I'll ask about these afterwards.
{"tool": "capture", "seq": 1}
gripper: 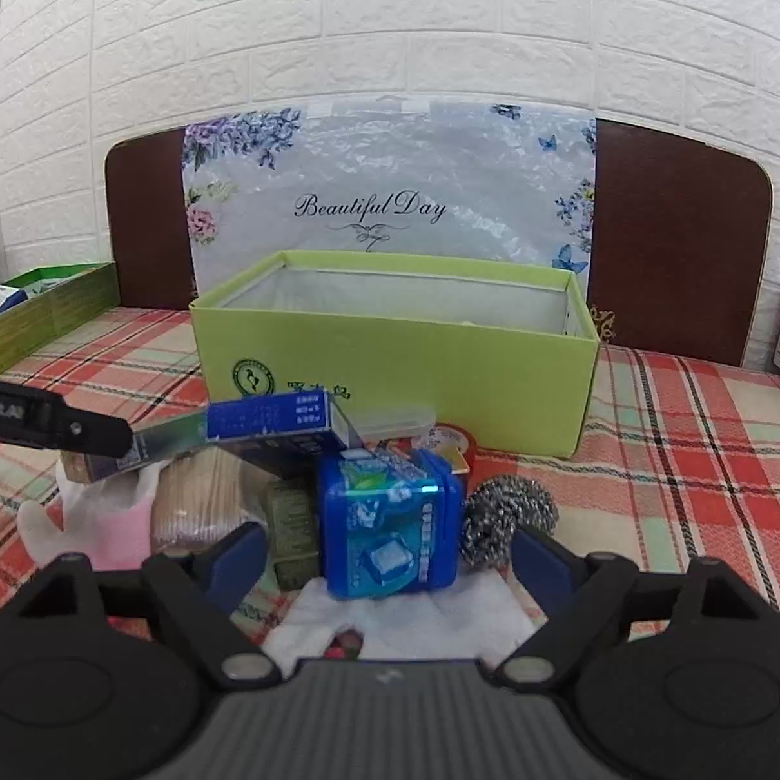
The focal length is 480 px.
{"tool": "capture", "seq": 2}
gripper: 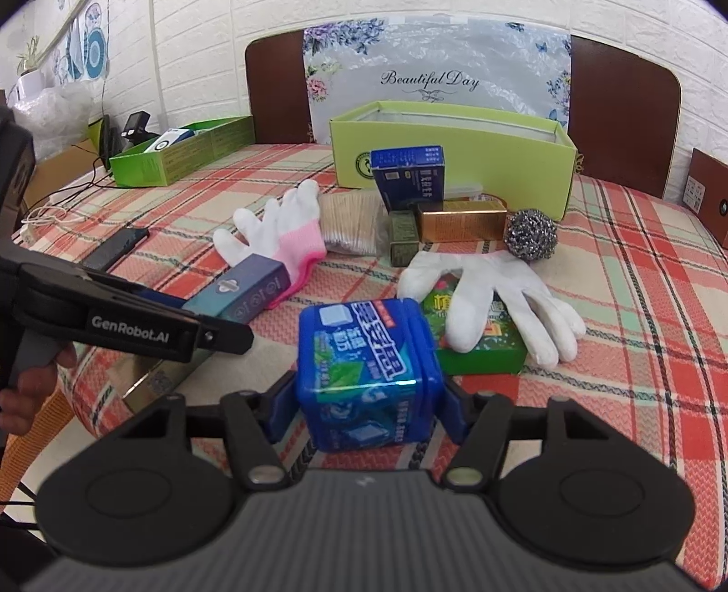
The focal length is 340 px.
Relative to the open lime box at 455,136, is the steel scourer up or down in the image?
down
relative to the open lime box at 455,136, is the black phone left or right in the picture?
left
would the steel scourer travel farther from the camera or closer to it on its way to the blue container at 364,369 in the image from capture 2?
closer
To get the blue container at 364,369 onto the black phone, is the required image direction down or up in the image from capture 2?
up
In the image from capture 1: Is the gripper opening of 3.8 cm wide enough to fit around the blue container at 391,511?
No.
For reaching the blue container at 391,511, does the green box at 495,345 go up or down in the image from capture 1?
down
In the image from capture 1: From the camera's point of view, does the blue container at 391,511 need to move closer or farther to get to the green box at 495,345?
farther
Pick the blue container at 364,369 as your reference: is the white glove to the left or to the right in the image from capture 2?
right
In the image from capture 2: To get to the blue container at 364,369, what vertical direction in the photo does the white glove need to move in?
down
